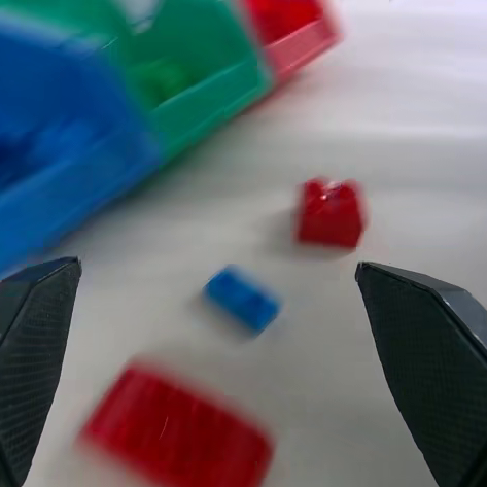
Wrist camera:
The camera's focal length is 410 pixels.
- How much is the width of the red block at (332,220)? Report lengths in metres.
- 0.03 m
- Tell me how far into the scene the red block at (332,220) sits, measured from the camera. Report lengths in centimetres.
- 21 cm
